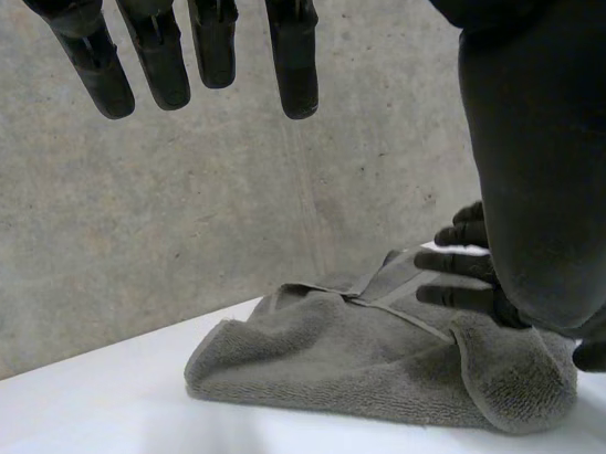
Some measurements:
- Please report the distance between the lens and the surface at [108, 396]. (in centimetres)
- Close to 49.7 cm.
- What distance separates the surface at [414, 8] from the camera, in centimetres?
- Looks like 66.4 cm.
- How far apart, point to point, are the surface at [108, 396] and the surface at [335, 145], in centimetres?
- It's about 45.8 cm.
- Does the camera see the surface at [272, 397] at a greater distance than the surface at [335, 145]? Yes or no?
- no
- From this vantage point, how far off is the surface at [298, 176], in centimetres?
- Roughly 66.4 cm.
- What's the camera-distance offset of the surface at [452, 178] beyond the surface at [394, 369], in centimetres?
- 35.1 cm, approximately.
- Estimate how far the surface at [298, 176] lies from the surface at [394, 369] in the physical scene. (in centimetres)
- Around 35.0 cm, point to point.
